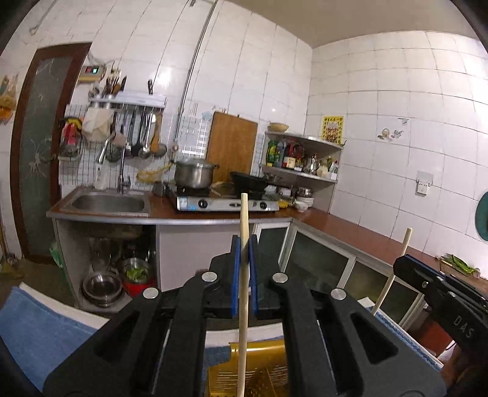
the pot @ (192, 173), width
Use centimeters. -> Roughly 23.5 centimeters
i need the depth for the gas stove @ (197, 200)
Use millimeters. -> Roughly 1000 millimeters
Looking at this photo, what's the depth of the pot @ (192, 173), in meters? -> Roughly 1.065 meters
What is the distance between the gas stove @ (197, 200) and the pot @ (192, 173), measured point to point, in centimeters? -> Roughly 17.7 centimeters
